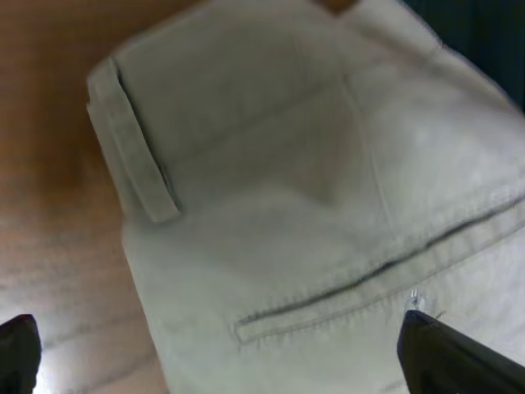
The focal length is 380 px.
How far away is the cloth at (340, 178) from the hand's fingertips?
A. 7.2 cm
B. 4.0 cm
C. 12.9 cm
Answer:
A.
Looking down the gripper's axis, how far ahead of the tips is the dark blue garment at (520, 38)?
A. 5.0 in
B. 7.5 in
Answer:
A.
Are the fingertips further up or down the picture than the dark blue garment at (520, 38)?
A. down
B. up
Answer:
A.
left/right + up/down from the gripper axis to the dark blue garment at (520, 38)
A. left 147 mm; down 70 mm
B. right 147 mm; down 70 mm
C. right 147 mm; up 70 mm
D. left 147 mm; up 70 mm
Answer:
C.
